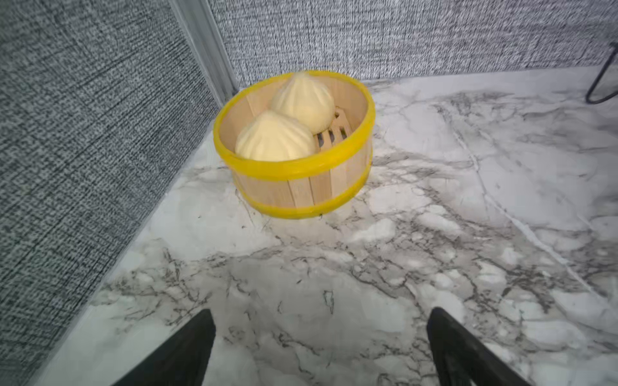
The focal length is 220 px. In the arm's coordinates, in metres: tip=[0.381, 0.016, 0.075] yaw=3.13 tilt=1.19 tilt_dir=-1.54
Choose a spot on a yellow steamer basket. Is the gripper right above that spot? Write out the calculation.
Yellow steamer basket: pixel (294, 174)
Where the gripper would land: (328, 350)
Gap right in the image ≈ -0.018 m
Gap up in the image ≈ 0.104 m
Image right, in the arm's axes = (cos(yaw), sin(yaw)) = (cos(3.13), sin(3.13)) = (-1.000, 0.012)
Image up, in the arm's axes = (-sin(yaw), cos(yaw)) = (-0.012, -1.000)
Move = gap right × image right + gap up × image up = -0.018 × (-1.000, 0.012) + 0.104 × (-0.012, -1.000) = (0.017, -0.104) m
New position = tip + move = (0.381, 0.016) + (0.017, -0.104) = (0.398, -0.088) m
Distance to move = √(0.017² + (-0.104)²) = 0.105 m
Lined up (within 0.02 m)? 0.105 ≥ 0.02, so no
